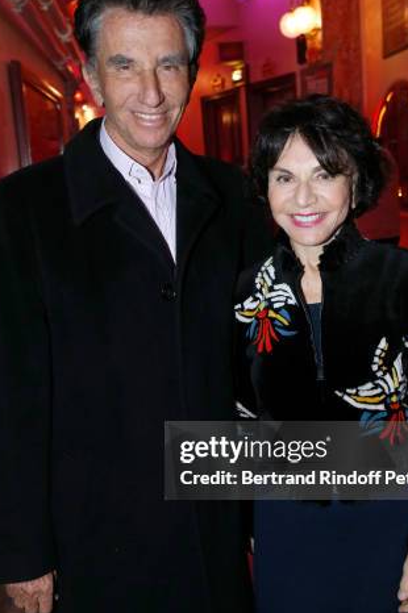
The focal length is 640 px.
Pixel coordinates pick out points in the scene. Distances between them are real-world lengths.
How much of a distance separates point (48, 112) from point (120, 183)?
12.0 feet

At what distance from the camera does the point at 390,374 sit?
135 centimetres

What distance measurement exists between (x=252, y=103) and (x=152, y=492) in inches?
380

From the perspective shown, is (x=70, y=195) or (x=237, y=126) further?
(x=237, y=126)

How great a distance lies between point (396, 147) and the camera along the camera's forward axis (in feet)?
20.1

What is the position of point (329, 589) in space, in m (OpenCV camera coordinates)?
(0.27, 0.62, 1.37)

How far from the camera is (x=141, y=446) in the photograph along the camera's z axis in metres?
1.41

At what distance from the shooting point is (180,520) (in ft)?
4.80

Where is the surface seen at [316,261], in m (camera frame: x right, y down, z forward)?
(0.25, -0.10, 1.43)

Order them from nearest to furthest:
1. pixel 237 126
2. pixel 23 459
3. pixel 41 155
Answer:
1. pixel 23 459
2. pixel 41 155
3. pixel 237 126

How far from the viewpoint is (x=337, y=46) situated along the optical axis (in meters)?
7.47

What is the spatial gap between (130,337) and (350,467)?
56cm

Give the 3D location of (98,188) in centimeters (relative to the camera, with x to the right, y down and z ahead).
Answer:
(-23, -25, 140)

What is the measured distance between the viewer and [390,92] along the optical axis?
6.44 m

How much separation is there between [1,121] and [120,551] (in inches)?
104

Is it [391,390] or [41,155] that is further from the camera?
[41,155]

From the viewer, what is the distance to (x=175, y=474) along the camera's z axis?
146cm

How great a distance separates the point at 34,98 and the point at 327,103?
10.7 feet

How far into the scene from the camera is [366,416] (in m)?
1.36

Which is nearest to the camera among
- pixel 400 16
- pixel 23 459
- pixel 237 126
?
pixel 23 459

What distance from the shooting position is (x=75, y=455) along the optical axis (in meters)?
1.40

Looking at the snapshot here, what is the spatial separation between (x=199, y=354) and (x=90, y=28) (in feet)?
2.48

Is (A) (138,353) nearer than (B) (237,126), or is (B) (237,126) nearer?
(A) (138,353)
